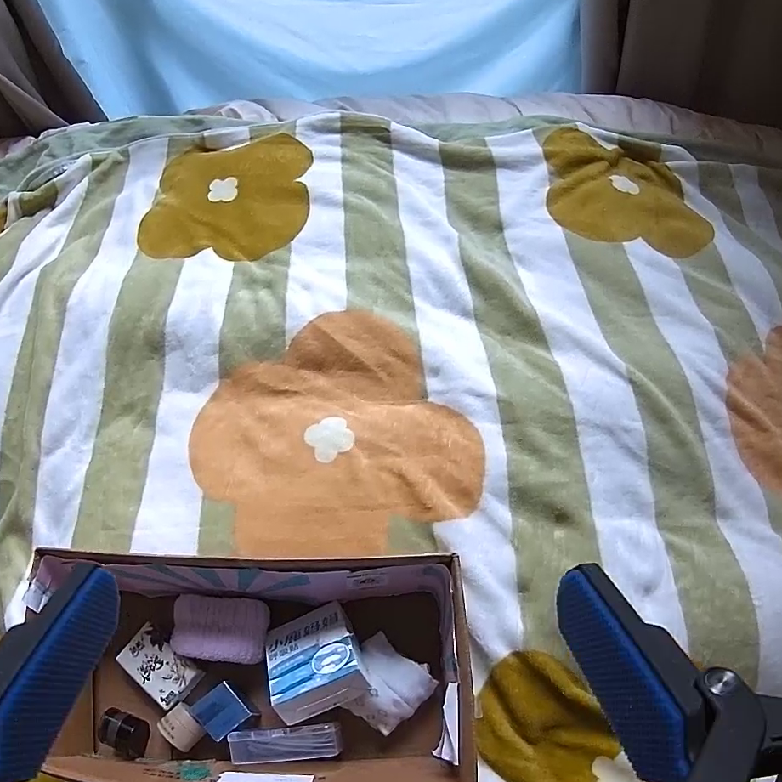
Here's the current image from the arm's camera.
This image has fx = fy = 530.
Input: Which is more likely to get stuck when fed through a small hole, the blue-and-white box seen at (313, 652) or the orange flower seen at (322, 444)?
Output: The orange flower
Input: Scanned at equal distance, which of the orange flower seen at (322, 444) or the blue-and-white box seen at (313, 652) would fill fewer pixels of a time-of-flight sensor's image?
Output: The blue-and-white box
